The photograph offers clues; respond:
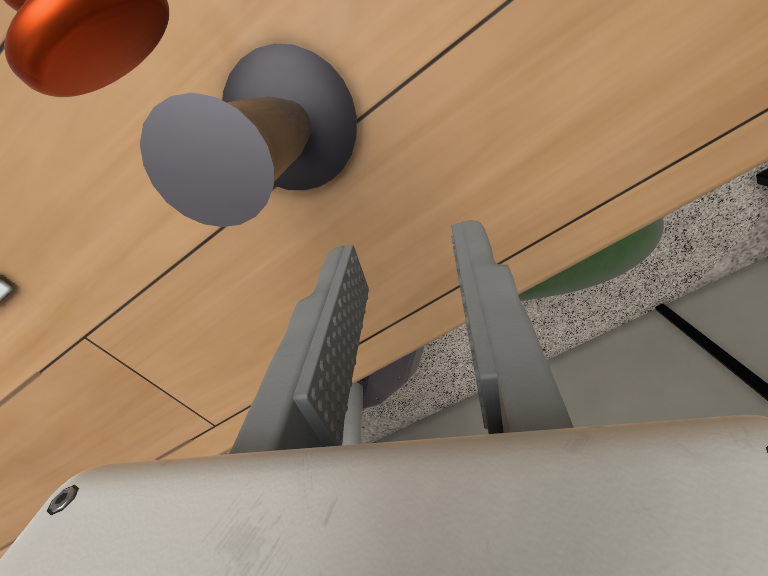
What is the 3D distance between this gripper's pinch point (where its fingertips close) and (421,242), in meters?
0.150

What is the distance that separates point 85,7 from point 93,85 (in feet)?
0.123

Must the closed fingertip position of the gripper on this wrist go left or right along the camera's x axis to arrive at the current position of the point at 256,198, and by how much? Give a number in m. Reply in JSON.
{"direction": "left", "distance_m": 0.056}

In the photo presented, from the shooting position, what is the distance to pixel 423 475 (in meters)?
0.043

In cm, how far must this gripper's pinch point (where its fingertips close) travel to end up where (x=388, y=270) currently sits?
16.0

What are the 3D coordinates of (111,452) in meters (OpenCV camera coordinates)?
(-0.328, 0.198, 0.421)

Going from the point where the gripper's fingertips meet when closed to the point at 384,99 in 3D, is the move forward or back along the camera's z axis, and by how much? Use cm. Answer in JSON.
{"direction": "forward", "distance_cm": 9.3}

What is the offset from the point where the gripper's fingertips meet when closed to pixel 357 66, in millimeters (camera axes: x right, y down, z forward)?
(-27, -126, 83)

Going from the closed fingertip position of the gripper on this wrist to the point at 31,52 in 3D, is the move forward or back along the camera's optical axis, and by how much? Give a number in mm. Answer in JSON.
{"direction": "back", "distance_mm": 57}

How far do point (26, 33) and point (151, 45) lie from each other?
1.64 inches

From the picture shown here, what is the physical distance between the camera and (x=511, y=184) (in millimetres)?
269

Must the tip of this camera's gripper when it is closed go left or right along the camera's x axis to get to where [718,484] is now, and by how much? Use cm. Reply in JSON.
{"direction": "right", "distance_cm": 2.3}

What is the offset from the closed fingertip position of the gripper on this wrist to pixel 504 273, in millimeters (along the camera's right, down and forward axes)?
(22, 14, -53)

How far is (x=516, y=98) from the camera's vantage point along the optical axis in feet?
0.786

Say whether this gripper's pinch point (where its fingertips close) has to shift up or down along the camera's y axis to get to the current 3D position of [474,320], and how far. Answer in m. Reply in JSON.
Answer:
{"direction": "down", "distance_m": 0.026}

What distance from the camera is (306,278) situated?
307 mm

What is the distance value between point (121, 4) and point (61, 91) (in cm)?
3.5

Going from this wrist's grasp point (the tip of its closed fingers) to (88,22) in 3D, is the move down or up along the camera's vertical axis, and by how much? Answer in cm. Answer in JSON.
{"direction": "up", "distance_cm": 4.9}

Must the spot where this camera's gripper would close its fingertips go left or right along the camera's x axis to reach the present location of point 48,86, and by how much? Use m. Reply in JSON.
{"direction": "left", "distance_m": 0.105}

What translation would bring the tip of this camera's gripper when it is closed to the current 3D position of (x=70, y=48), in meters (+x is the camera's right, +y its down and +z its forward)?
(-0.093, -0.045, -0.052)
